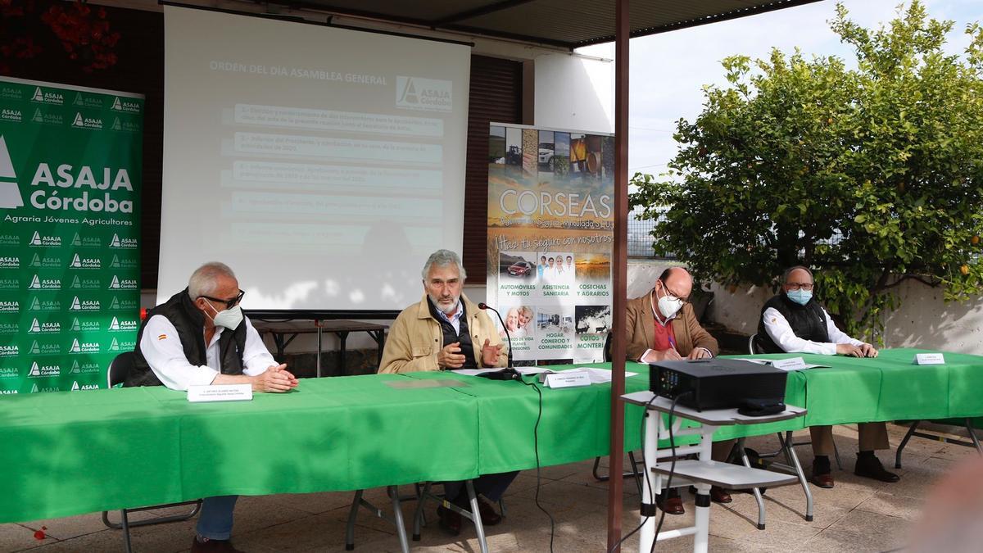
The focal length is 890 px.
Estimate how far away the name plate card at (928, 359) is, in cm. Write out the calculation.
Endpoints: (915, 358), (944, 358)
Real span ≈ 15.3 cm
Span in pixels = 944 - 915 = 29 px
Depth = focal length · real span / span in pixels = 890 · 15.3 / 29 = 469.6 cm
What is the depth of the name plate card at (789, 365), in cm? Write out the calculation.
Endpoints: (771, 366), (806, 363)
Real span ≈ 16.8 cm
Span in pixels = √((806 - 771)² + (366 - 363)²) = 35 px
Depth = focal length · real span / span in pixels = 890 · 16.8 / 35 = 427.2 cm
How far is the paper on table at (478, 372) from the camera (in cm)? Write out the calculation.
Endpoints: (450, 371), (505, 368)
Real span ≈ 24.8 cm
Span in pixels = √((505 - 450)² + (371 - 368)²) = 55 px
Depth = focal length · real span / span in pixels = 890 · 24.8 / 55 = 401.3 cm
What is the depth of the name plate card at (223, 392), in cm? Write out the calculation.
Endpoints: (187, 394), (253, 392)
Real span ≈ 23.1 cm
Span in pixels = √((253 - 187)² + (394 - 392)²) = 66 px
Depth = focal length · real span / span in pixels = 890 · 23.1 / 66 = 311.5 cm
